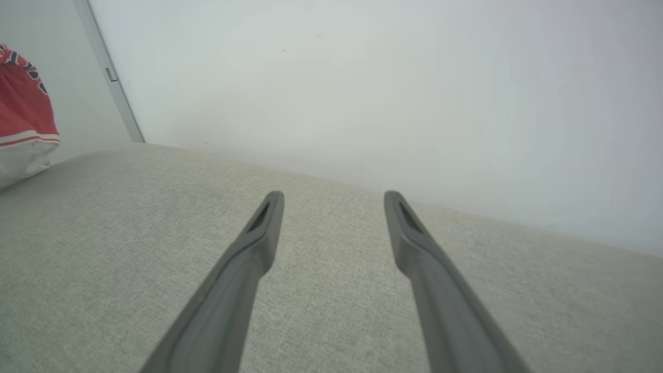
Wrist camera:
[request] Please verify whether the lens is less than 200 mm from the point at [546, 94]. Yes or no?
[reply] No
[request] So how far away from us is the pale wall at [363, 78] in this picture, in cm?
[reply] 42.6 cm
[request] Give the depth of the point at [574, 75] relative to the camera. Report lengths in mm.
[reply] 316 mm
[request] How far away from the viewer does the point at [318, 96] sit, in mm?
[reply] 474 mm
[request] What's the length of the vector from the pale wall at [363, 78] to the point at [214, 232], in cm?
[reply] 33.2 cm
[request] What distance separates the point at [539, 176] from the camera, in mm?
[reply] 387 mm
